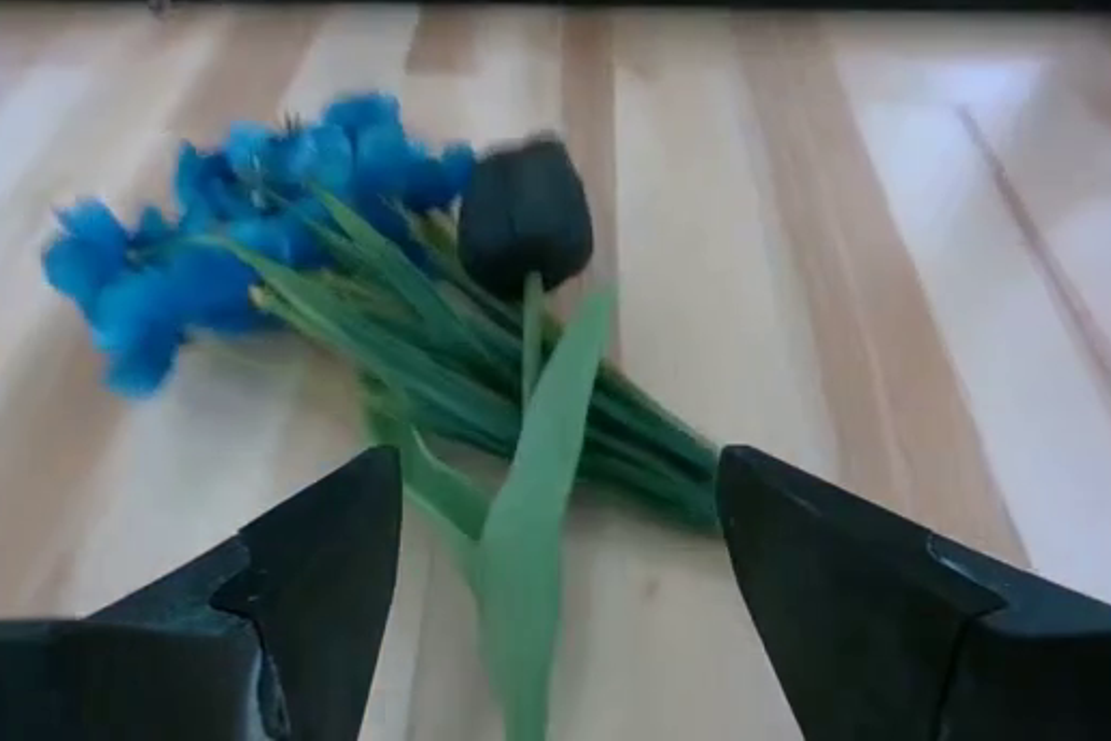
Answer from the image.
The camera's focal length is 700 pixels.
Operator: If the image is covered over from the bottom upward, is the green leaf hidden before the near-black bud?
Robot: Yes.
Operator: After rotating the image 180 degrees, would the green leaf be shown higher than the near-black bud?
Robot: Yes.
